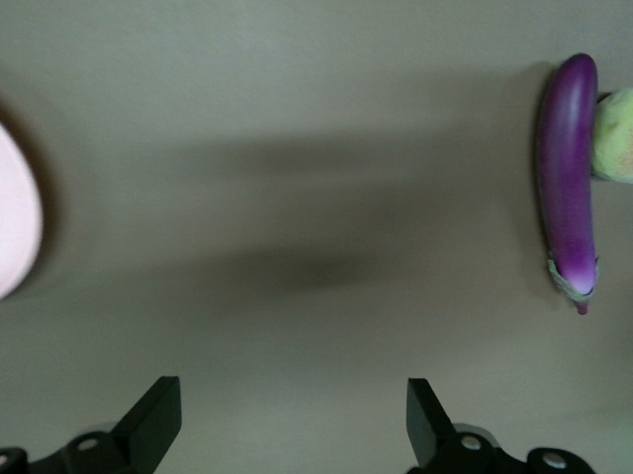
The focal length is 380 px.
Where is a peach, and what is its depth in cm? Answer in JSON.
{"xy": [615, 133], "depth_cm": 29.3}
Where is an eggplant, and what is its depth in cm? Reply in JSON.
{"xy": [569, 178], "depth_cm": 31.2}
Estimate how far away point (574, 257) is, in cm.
34.5
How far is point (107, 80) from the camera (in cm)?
27.1
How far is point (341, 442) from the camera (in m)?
0.42
